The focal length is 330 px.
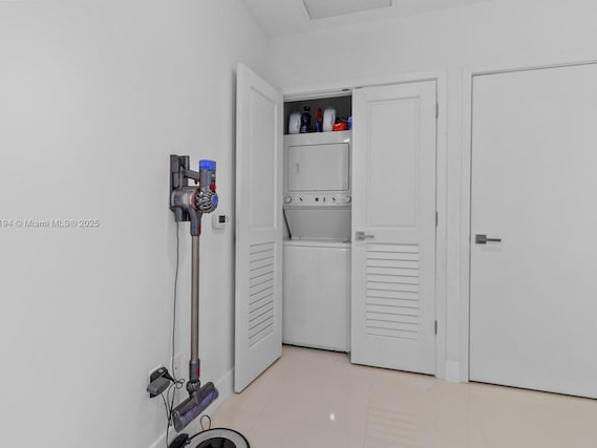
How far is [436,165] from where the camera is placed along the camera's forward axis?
2273mm

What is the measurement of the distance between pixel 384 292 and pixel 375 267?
19 centimetres

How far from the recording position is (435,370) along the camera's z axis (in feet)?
7.50

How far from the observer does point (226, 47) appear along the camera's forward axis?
2.04m

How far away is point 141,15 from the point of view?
1.38 metres

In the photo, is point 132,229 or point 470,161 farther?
point 470,161

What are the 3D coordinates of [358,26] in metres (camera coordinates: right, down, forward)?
(0.45, -1.47, 2.46)

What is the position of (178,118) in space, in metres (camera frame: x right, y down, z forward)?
(-0.58, -0.52, 1.61)

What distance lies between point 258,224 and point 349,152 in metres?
1.01

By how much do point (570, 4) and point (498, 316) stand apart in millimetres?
1998

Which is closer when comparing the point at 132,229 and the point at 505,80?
the point at 132,229

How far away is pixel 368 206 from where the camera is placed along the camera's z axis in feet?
8.00

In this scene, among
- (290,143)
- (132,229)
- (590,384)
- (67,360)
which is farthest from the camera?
(290,143)

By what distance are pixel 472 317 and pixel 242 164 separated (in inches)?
72.2

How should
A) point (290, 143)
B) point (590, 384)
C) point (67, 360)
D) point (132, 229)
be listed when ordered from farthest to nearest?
point (290, 143) > point (590, 384) > point (132, 229) > point (67, 360)

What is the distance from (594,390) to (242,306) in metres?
2.22

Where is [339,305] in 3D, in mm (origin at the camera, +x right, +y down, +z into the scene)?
(327, 653, 2635)

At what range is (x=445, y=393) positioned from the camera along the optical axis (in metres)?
2.09

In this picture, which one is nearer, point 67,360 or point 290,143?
point 67,360

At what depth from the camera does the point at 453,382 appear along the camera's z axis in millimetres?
2229

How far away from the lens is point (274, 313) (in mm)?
2485

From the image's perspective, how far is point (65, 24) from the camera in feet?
3.52

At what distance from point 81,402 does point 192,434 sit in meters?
0.74
